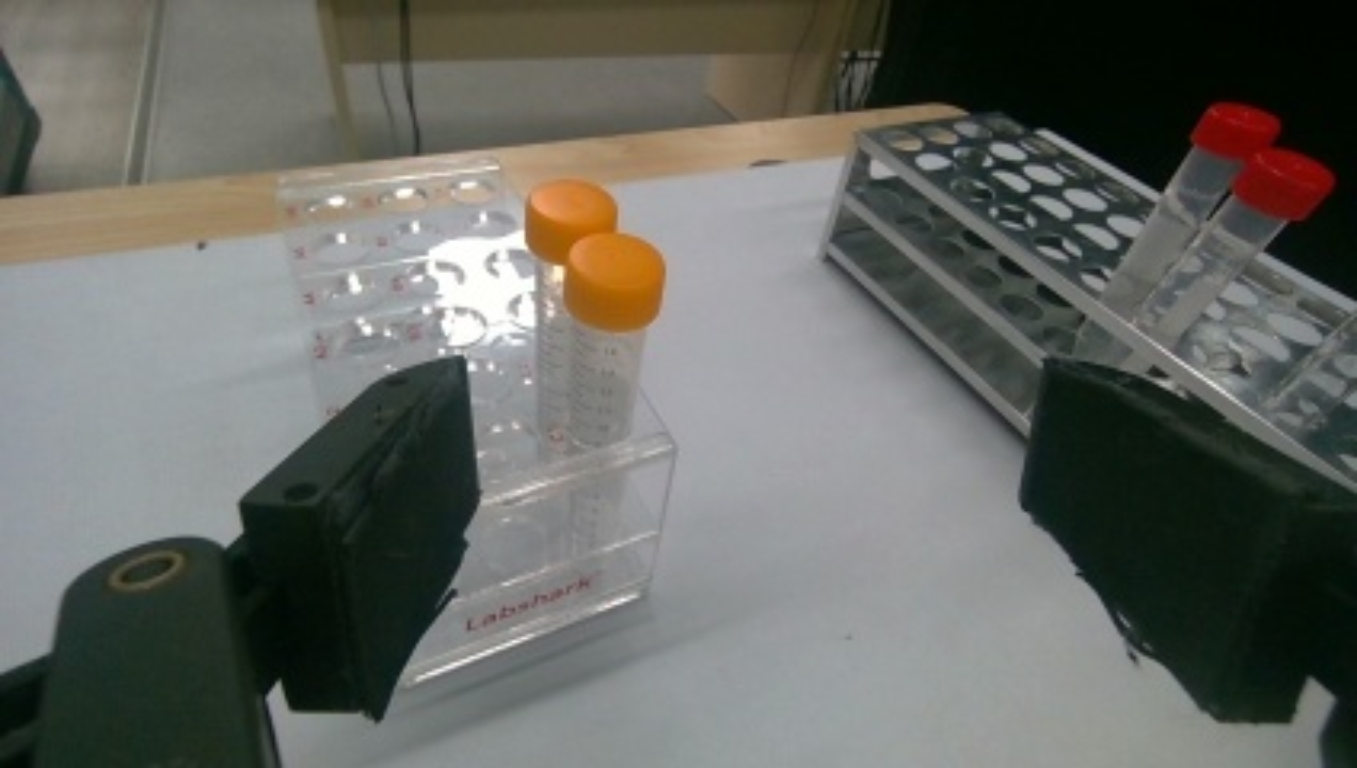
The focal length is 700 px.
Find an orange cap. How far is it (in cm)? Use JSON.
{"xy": [616, 267], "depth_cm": 14.1}
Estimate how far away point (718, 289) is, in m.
0.347
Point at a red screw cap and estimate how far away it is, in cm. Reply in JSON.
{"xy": [1236, 129], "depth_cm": 21.9}
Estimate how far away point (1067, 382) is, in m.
0.089
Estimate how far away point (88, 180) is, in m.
1.532
